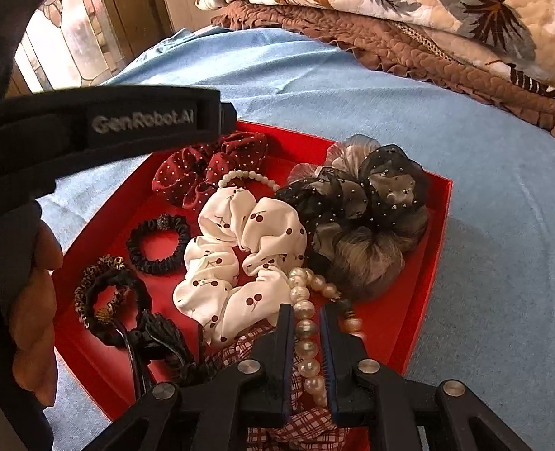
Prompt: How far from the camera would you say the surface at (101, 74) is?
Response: Roughly 29.0 inches.

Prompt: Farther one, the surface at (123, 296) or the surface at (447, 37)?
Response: The surface at (447, 37).

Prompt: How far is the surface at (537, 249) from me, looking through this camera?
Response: Roughly 6.2 inches.

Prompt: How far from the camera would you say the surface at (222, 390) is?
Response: Roughly 2.5 inches.

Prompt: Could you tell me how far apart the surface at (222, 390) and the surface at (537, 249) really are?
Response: Roughly 9.9 inches.

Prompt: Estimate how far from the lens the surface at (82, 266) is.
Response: Roughly 7.3 inches.

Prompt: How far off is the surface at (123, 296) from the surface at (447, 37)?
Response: Roughly 18.4 inches.

